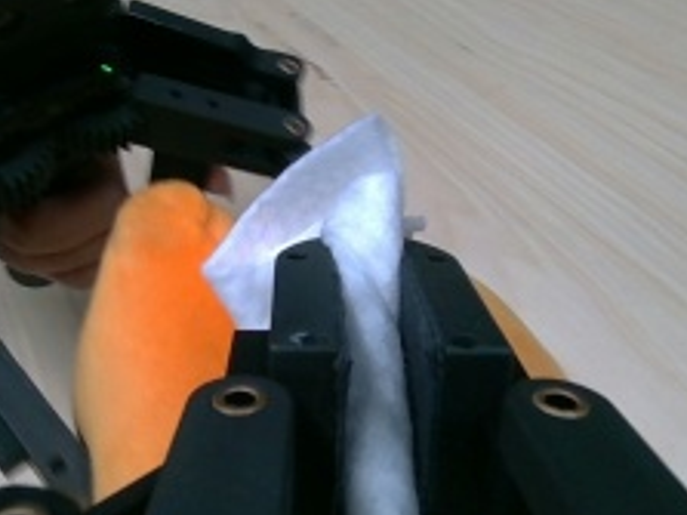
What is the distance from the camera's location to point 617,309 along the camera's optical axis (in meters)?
0.267

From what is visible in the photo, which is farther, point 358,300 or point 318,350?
point 358,300

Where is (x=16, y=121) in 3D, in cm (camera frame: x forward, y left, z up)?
(15.0, 7.6, 3.2)

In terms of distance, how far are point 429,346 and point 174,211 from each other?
78 mm

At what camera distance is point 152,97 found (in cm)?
17.2

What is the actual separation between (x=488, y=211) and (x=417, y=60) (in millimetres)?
132

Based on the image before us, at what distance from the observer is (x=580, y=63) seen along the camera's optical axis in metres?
0.381

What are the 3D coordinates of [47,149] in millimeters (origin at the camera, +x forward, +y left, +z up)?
(160, 73, 27)

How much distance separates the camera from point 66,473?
0.134 m

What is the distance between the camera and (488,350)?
2.96 inches

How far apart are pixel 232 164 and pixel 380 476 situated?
0.125 m

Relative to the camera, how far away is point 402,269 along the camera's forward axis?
101mm

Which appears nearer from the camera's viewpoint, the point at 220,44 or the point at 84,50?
the point at 84,50

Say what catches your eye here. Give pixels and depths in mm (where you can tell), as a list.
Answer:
- toy (155,322): 113 mm
- folded white wipe (355,291)

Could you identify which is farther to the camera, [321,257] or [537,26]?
[537,26]

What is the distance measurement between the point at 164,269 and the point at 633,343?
195 mm

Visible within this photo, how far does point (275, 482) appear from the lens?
5.6 cm

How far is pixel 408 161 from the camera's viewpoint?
335 millimetres
